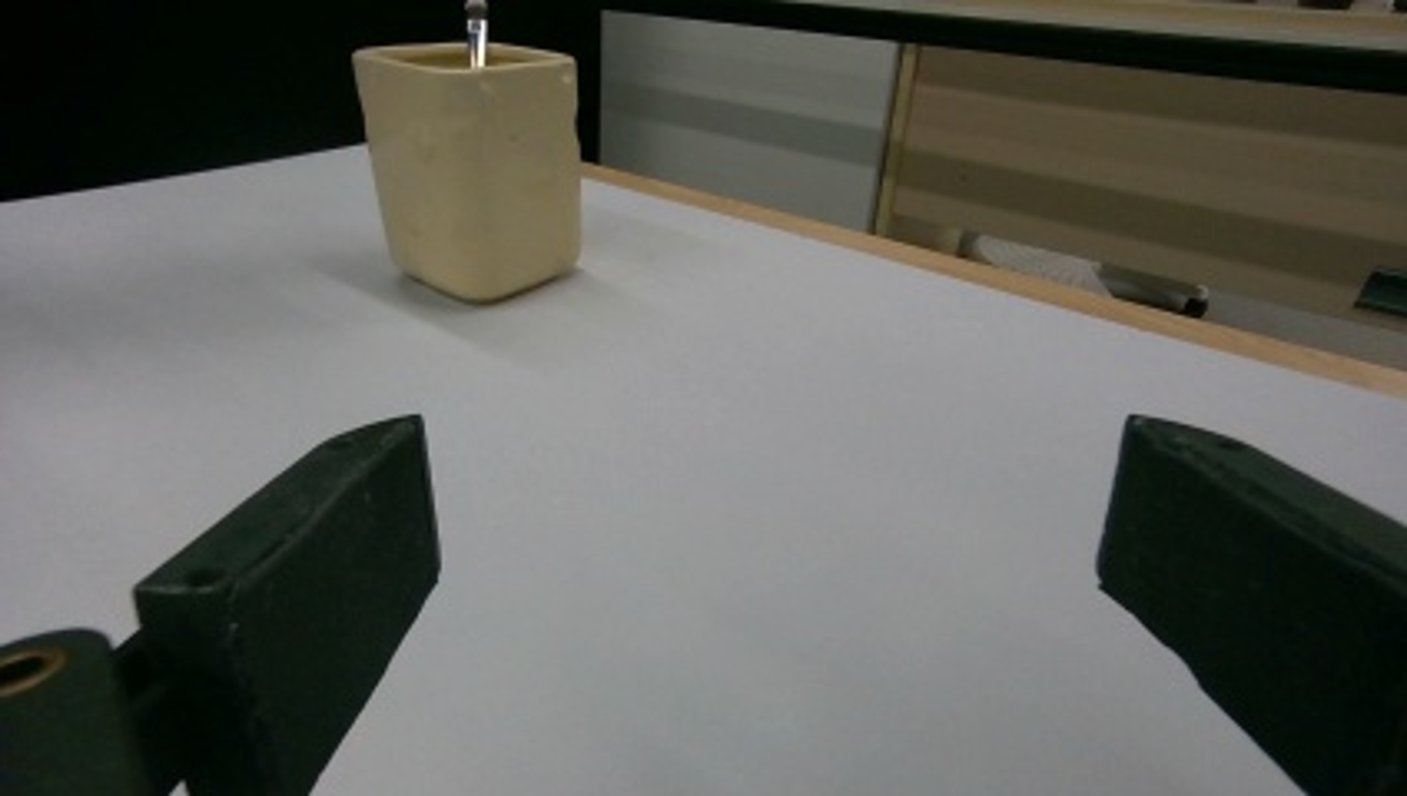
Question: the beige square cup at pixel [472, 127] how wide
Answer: 3.9 inches.

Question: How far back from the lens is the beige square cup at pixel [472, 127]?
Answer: 12.2 inches.

